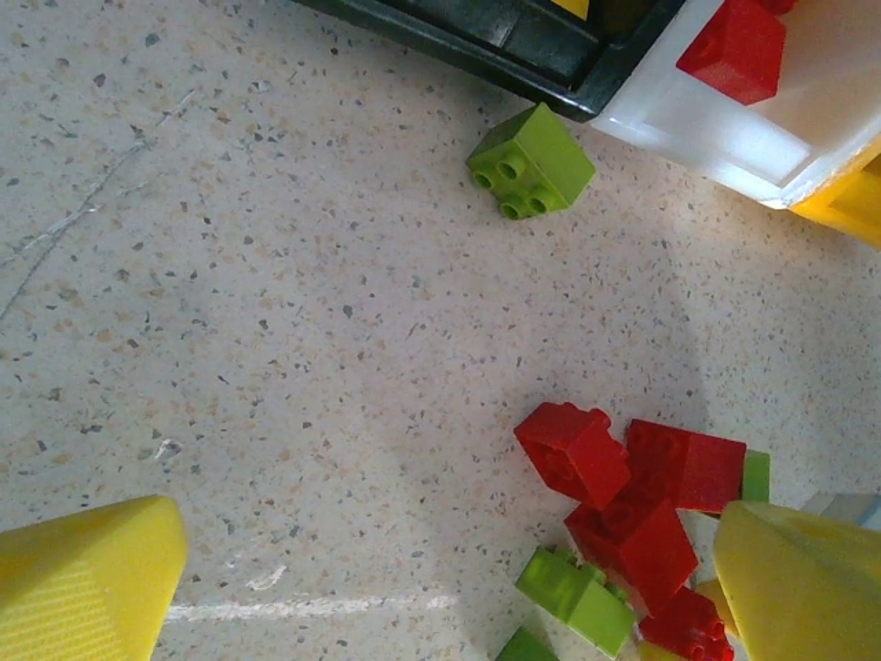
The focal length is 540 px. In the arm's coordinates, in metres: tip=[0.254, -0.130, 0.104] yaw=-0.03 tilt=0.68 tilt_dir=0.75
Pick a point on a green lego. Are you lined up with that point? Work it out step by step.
Green lego: pixel (527, 161)
Where the gripper would land if it went straight down: (306, 429)
Offset right in the image ≈ 0.064 m
Offset up in the image ≈ 0.089 m
Image right, in the arm's axes = (cos(yaw), sin(yaw)) = (cos(-0.03), sin(-0.03)) = (1.000, -0.030)
Image up, in the arm's axes = (-sin(yaw), cos(yaw)) = (0.030, 1.000)
Move = offset right · image right + offset up · image up = 0.064 · (1.000, -0.030) + 0.089 · (0.030, 1.000) = (0.067, 0.087) m
Goal = tip + move = (0.254, -0.130) + (0.067, 0.087) = (0.321, -0.043) m
Distance to move = √(0.067² + 0.087²) = 0.110 m
Lined up (within 0.02 m)? 0.110 ≥ 0.02, so no
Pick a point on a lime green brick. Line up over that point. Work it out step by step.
Lime green brick: pixel (757, 464)
Where the gripper would land if it went straight down: (306, 429)
Offset right in the image ≈ 0.194 m
Offset up in the image ≈ -0.028 m
Image right, in the arm's axes = (cos(yaw), sin(yaw)) = (cos(-0.03), sin(-0.03)) = (1.000, -0.030)
Image up, in the arm's axes = (-sin(yaw), cos(yaw)) = (0.030, 1.000)
Move = offset right · image right + offset up · image up = 0.194 · (1.000, -0.030) + (-0.028) · (0.030, 1.000) = (0.193, -0.034) m
Goal = tip + move = (0.254, -0.130) + (0.193, -0.034) = (0.447, -0.164) m
Distance to move = √(0.193² + (-0.034)²) = 0.196 m
Lined up before moving (within 0.02 m)? 0.196 ≥ 0.02, so no
